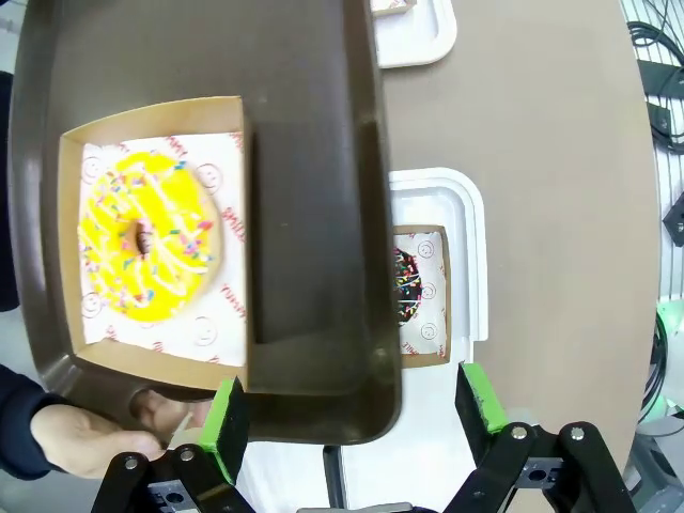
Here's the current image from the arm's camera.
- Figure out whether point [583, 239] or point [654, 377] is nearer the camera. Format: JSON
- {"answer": "point [583, 239]"}
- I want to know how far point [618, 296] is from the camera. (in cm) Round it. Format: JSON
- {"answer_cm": 38}
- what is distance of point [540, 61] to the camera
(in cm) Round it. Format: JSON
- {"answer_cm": 35}
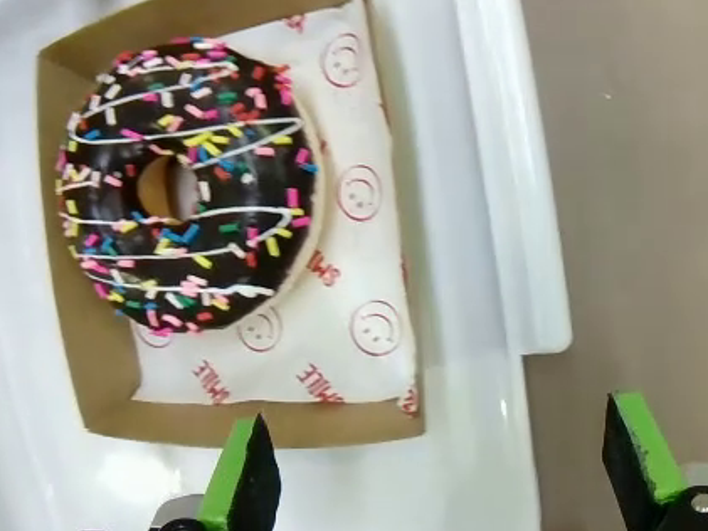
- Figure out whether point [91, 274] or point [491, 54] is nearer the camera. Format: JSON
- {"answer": "point [491, 54]"}
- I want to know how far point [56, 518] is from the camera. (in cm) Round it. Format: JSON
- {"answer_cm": 27}
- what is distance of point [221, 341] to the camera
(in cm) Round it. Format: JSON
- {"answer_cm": 22}
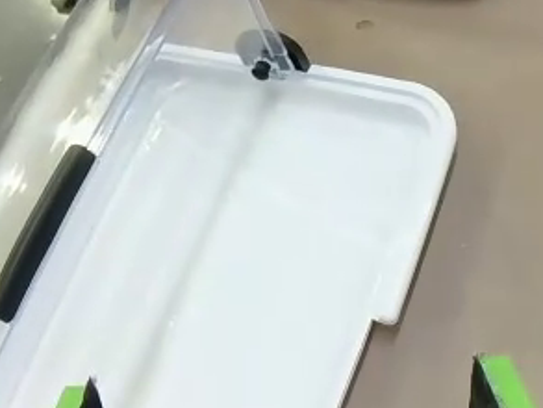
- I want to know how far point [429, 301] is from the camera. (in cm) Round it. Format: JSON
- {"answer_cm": 44}
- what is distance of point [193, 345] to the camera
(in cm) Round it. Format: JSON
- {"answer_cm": 47}
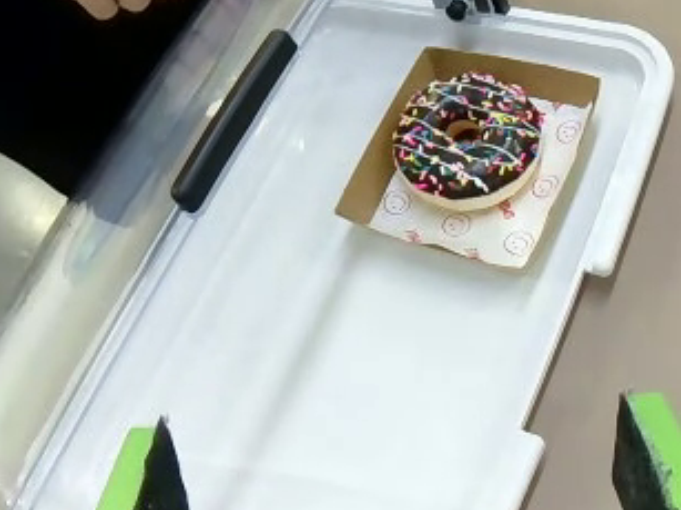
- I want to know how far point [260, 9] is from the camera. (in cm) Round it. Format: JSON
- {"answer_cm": 39}
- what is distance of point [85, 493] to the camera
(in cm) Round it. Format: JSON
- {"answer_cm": 50}
